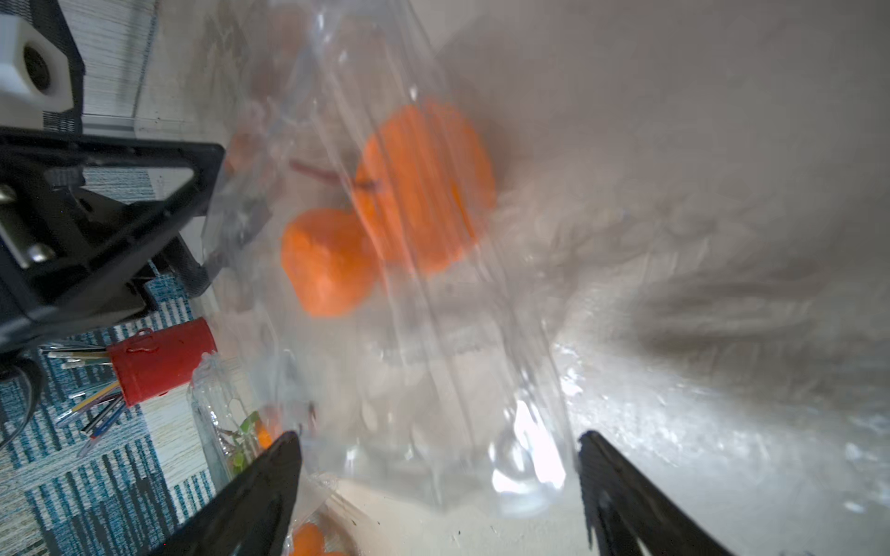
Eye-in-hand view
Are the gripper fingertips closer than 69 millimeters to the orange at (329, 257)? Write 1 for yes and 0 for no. 0
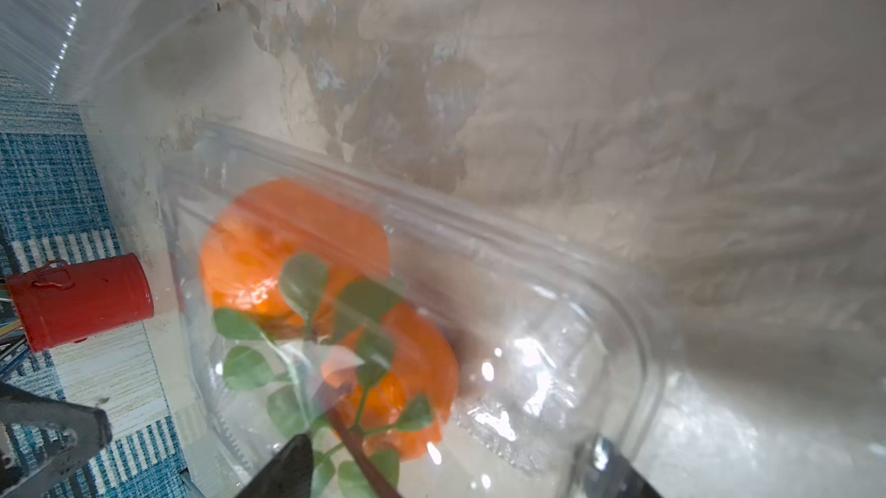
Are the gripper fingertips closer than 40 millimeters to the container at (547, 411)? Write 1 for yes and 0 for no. 0
